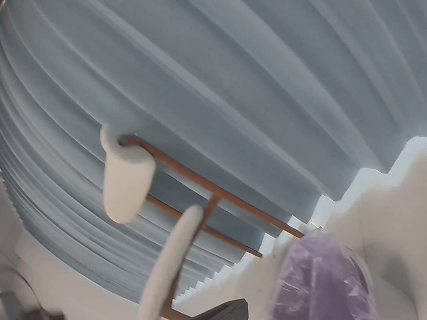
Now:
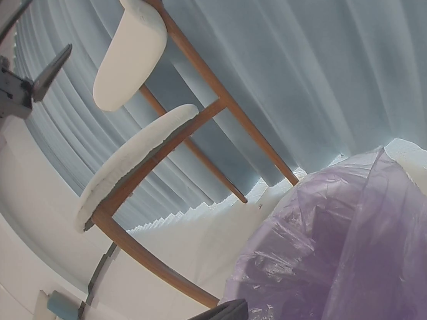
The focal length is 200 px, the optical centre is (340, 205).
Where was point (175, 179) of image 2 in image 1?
[198, 256]
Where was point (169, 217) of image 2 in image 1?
[198, 285]
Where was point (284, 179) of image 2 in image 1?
[283, 231]
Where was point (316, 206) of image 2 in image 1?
[301, 266]
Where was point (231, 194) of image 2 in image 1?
[246, 253]
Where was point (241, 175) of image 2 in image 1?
[250, 236]
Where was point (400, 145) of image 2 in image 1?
[366, 174]
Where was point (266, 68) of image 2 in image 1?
[239, 156]
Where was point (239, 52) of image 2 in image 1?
[214, 152]
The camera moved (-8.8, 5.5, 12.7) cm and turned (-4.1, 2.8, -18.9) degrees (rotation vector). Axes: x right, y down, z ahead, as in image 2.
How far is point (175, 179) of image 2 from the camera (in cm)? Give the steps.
Match in image 1: (198, 256)
Lens distortion: too large to triangulate
Depth: about 83.0 cm
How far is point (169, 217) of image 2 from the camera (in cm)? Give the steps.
Match in image 1: (198, 285)
Lens distortion: too large to triangulate
Depth: about 124.1 cm
